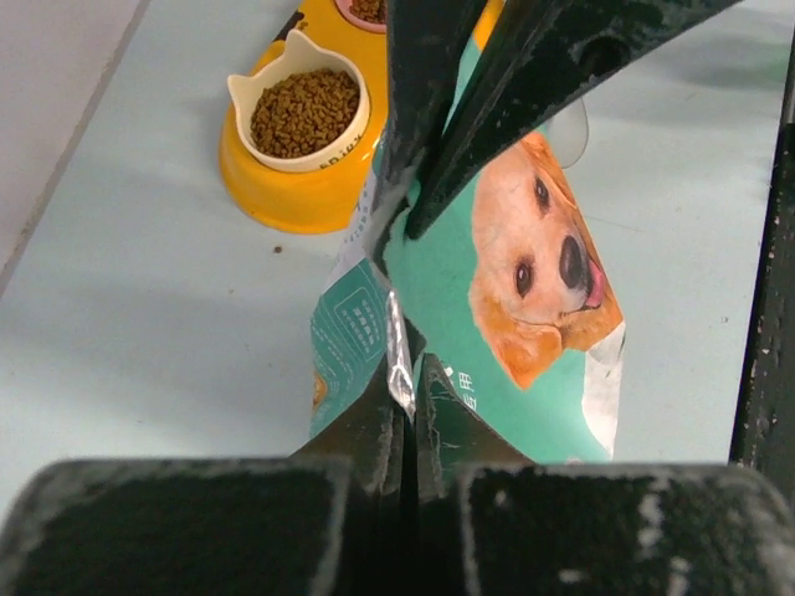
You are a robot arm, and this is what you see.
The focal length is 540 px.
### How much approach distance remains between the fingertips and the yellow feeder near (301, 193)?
12 inches or so.

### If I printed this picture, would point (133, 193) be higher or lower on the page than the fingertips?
In the picture, point (133, 193) appears higher than the fingertips.

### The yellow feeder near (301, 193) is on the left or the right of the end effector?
It's left for the yellow feeder near (301, 193).

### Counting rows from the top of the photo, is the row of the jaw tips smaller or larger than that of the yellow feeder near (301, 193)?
The row number is larger for the jaw tips.

